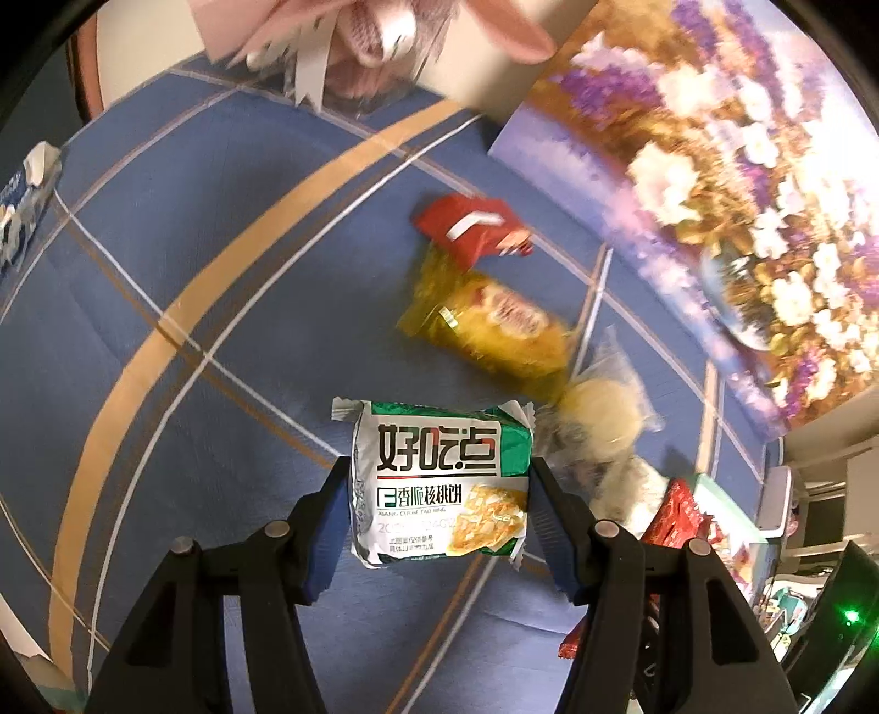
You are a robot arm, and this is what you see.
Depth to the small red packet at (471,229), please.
7.6 inches.
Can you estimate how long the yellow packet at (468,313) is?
4.0 inches.
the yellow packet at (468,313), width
1.9 inches.
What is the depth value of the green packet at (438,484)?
4.0 inches.
